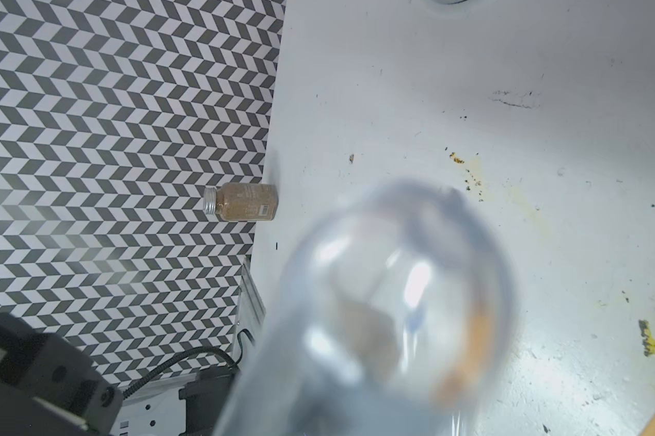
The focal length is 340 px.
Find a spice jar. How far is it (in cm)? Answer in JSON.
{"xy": [235, 201], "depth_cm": 57.2}
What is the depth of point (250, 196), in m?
0.583
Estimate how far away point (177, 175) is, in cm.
67.8
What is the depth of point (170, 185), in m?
0.678
